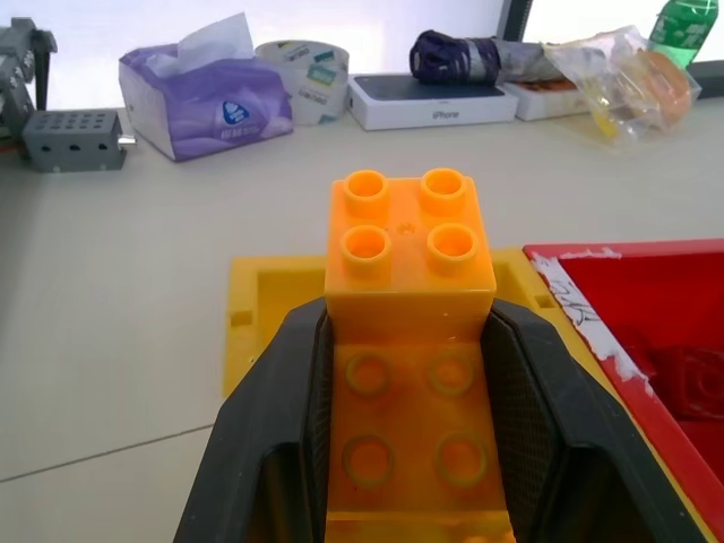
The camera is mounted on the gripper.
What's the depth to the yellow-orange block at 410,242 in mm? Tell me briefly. Somewhere near 91 mm.
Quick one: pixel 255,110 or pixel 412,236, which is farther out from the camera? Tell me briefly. My answer is pixel 255,110.
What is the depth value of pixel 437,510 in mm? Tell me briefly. Estimated at 78 mm.
